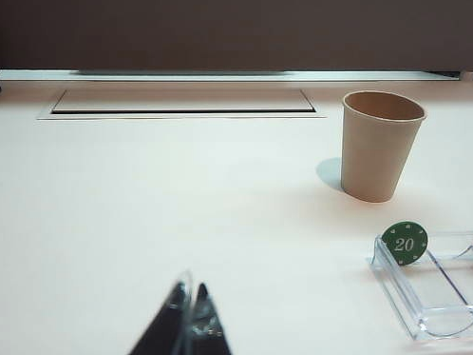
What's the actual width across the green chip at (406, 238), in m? The span of the green chip at (406, 238) from edge to edge is 0.031 metres.
